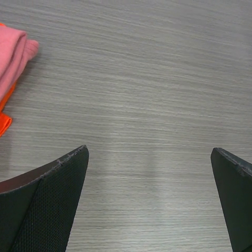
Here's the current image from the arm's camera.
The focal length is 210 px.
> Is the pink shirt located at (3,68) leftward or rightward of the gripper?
left
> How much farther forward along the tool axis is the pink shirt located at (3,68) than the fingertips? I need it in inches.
5 in
